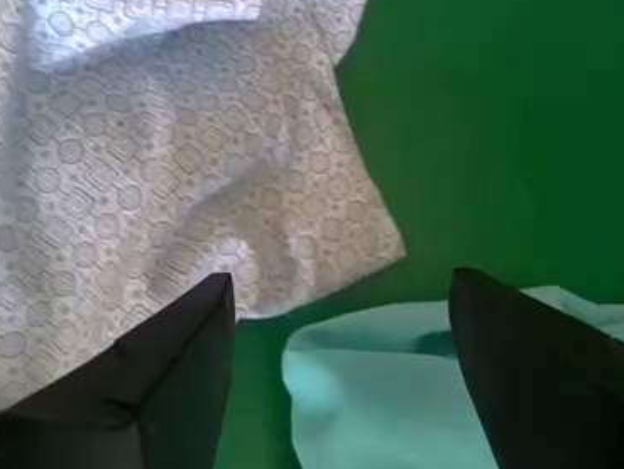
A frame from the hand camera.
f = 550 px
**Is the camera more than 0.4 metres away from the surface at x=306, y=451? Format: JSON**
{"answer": false}

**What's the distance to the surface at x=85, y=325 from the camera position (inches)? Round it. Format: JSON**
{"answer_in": 7}

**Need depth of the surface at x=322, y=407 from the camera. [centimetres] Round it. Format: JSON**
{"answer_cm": 17}

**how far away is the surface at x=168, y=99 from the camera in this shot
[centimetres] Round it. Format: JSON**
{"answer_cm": 19}

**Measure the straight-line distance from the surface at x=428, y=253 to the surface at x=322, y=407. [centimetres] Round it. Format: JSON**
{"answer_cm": 7}

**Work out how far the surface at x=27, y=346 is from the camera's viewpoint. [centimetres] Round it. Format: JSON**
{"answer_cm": 17}

